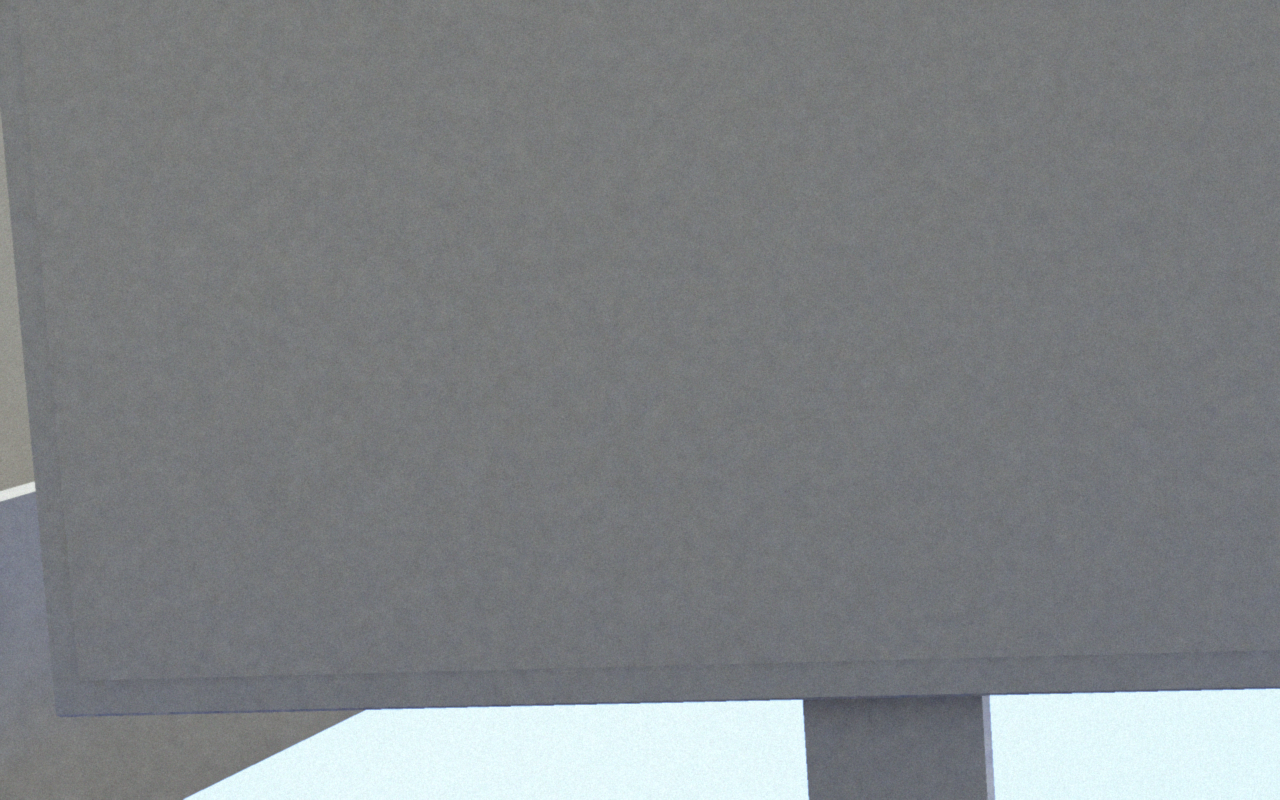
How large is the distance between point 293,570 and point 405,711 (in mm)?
603

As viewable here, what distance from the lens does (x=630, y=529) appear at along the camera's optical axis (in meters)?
0.959

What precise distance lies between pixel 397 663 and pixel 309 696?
0.031 meters

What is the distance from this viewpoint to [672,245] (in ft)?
3.098

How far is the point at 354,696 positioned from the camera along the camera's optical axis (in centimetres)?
98.3

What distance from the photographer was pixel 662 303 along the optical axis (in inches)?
37.30

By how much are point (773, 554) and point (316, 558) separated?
0.144 m

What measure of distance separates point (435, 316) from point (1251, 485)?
0.819 ft

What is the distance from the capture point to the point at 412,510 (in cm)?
97.1

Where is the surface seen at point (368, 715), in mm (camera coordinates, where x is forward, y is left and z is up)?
(1571, 135, -157)

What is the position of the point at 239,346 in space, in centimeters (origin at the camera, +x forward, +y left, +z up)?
(97.5, 12.4, 1.7)

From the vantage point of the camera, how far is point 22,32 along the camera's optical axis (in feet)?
3.197

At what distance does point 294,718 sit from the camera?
5.679 ft

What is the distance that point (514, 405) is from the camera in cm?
96.0

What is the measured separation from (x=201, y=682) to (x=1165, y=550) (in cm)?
30.3

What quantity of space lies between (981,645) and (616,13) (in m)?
0.218

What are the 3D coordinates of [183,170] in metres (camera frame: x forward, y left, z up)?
(0.971, 0.141, 0.071)

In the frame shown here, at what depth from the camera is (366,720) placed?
61.43 inches
